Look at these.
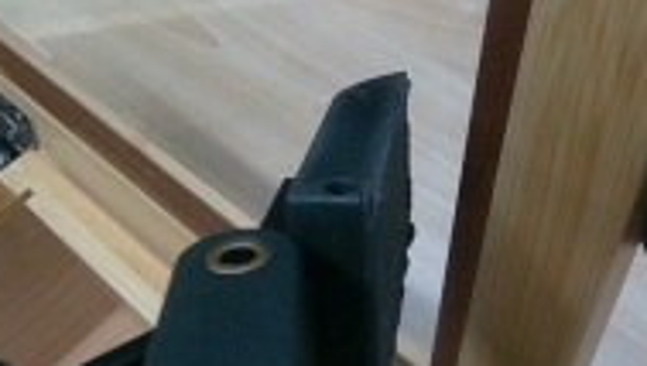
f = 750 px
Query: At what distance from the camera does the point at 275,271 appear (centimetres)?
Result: 6.9 cm.
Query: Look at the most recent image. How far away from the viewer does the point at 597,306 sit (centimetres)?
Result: 9.2 cm.
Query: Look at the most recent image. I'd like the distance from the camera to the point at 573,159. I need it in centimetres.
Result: 8.3 cm.
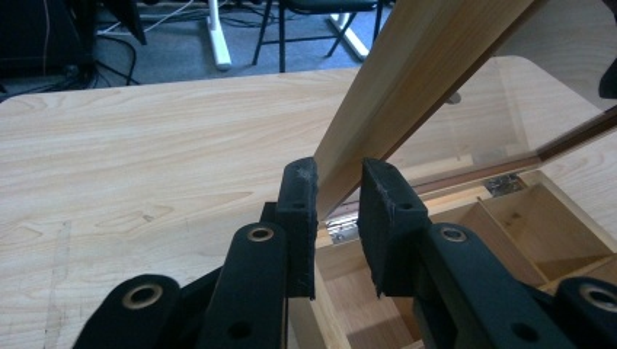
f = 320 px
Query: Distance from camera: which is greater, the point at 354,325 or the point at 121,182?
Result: The point at 121,182.
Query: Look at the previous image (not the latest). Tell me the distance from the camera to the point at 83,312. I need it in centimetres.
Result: 25.8 cm.
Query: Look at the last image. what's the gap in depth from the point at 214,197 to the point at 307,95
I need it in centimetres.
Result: 12.6 cm.
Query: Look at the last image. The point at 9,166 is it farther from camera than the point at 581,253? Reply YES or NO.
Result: YES.
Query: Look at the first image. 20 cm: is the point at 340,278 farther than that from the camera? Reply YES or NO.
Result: NO.
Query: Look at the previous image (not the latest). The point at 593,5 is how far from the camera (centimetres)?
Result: 7.2 cm.
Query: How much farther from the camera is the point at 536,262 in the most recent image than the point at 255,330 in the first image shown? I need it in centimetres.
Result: 20.6 cm.
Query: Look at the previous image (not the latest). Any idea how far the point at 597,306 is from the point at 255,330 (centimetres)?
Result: 4.9 cm.
